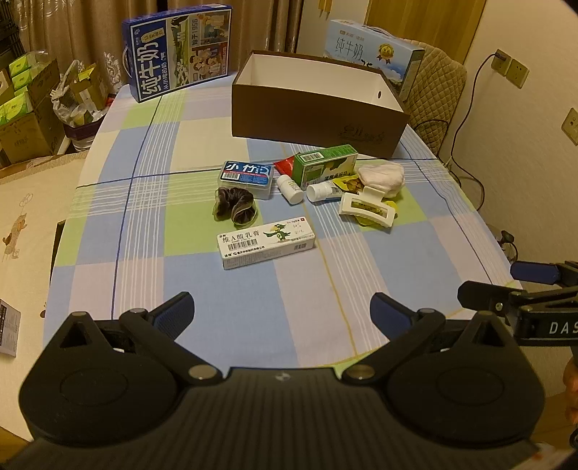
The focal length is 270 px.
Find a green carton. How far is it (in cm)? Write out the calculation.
Position in the image: (320, 165)
Edge pixels: (319, 149), (329, 179)
Size in the image = sqrt((329 - 319)^2 + (179 - 149)^2) = 32 px
Actual size: about 5.4 cm
Depth = focal length * actual size / size in the image = 270 * 5.4 / 32 = 45.6 cm
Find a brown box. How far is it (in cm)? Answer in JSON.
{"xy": [296, 98], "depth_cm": 43.9}
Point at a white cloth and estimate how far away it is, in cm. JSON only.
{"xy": [386, 176], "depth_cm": 40.9}
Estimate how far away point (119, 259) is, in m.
0.327
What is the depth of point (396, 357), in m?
0.064
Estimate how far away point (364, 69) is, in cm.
58.4
